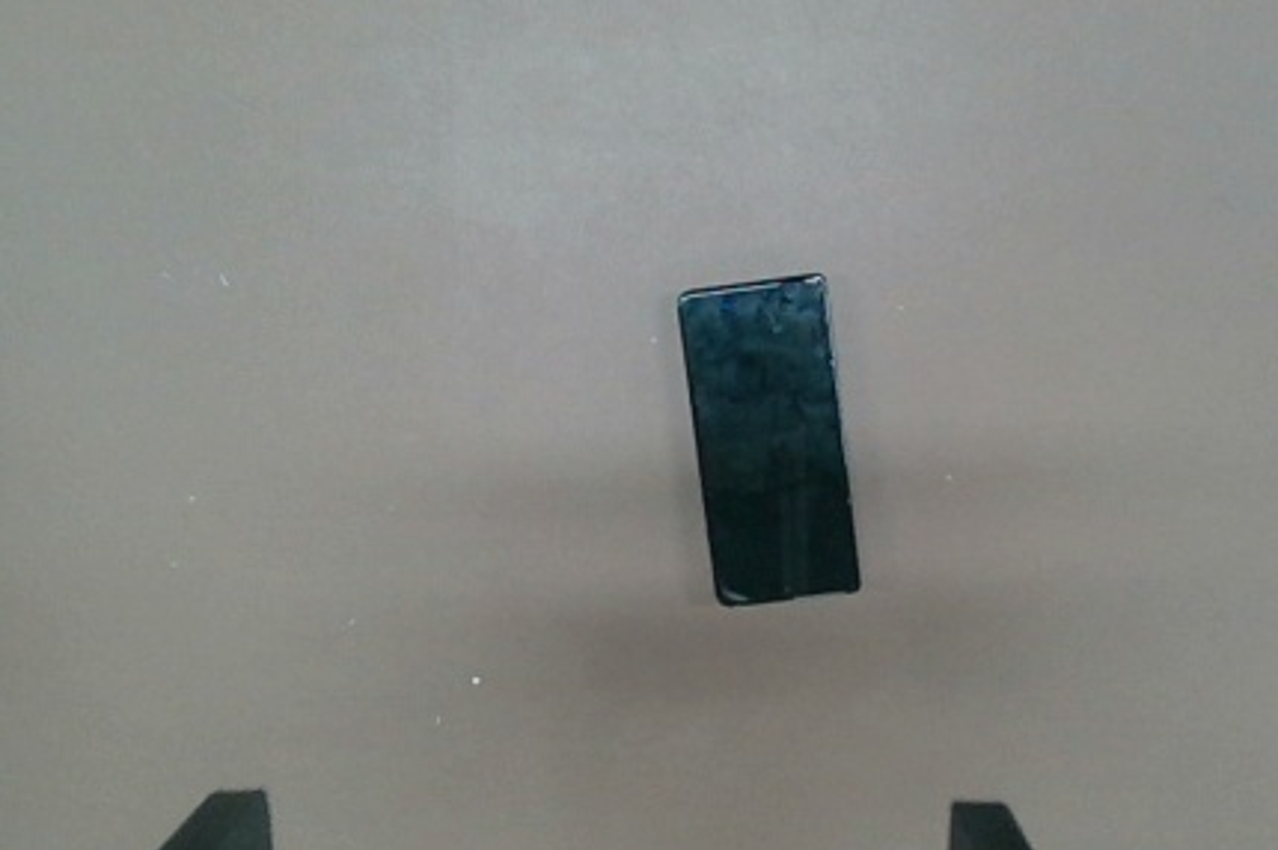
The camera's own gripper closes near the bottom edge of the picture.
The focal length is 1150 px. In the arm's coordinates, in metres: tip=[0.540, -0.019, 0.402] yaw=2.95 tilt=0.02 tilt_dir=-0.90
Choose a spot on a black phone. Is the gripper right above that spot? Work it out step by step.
Black phone: at (759, 346)
Going straight down, the gripper lands at: (680, 446)
Error right in the image ≈ 0.039 m
Error up in the image ≈ 0.048 m
Image right, in the arm's axes = (cos(yaw), sin(yaw)) = (cos(2.95), sin(2.95)) = (-0.982, 0.190)
Image up, in the arm's axes = (-sin(yaw), cos(yaw)) = (-0.190, -0.982)
Move = error right × image right + error up × image up = 0.039 × (-0.982, 0.190) + 0.048 × (-0.190, -0.982) = (-0.047, -0.040) m
Target = tip + move = (0.540, -0.019) + (-0.047, -0.040) = (0.493, -0.059) m
Length of the move = √((-0.047)² + (-0.040)²) = 0.062 m
Lined up (within 0.02 m)? 0.062 ≥ 0.02, so no
